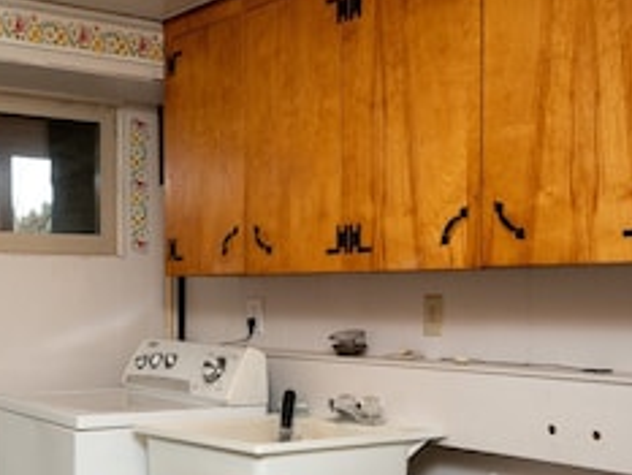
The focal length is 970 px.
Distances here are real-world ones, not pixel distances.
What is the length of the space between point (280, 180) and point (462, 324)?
2.41 feet

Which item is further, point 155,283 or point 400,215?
point 155,283

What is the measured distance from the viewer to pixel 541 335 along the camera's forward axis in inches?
116

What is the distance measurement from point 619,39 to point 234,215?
1461 millimetres

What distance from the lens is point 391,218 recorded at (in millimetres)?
2881

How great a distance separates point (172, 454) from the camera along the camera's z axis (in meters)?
2.80

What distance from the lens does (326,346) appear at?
3.55 meters

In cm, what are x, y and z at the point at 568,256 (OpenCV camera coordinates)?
(58, 5, 244)

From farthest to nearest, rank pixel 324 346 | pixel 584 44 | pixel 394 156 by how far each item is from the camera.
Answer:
pixel 324 346, pixel 394 156, pixel 584 44

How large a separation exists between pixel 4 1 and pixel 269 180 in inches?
44.0

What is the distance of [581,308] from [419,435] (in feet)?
1.85

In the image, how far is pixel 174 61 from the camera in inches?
146

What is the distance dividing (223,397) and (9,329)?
0.98 meters

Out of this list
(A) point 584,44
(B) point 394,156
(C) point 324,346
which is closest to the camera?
(A) point 584,44

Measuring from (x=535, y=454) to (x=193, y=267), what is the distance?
144cm

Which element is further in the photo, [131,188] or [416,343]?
[131,188]

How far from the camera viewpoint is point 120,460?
2913 millimetres

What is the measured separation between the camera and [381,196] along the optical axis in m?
2.91

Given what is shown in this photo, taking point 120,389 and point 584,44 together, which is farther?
point 120,389

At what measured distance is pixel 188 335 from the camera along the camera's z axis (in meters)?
4.14

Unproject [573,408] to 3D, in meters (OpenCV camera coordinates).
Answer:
(0.65, 0.45, 2.65)

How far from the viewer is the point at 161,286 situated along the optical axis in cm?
412

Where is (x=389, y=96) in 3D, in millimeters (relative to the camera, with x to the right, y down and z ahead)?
(195, -397, 2904)
